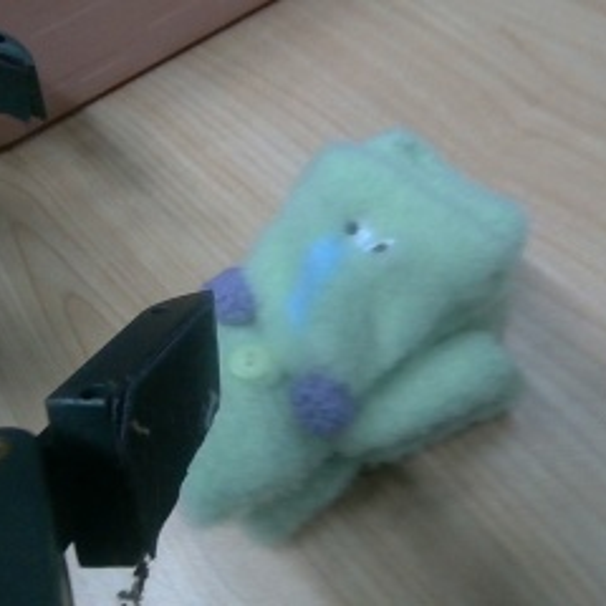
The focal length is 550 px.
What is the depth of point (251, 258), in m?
0.16
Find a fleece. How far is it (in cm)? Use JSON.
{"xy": [372, 329], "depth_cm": 14.2}
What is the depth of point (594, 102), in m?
0.23
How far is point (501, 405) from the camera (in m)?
0.16
